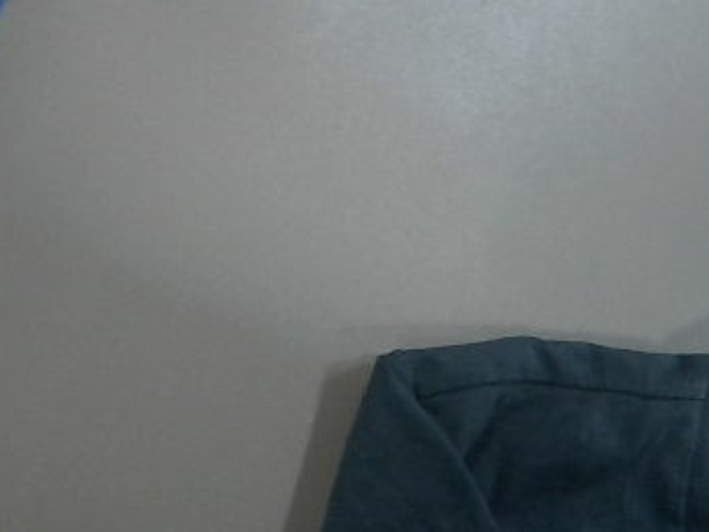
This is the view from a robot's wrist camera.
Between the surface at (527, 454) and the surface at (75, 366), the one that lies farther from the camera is the surface at (527, 454).
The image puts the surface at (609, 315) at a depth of 13.3 inches.
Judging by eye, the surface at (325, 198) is 11.5 inches from the camera.
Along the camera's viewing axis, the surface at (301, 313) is 11.3 inches out.
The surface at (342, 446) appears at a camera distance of 11.4 inches.
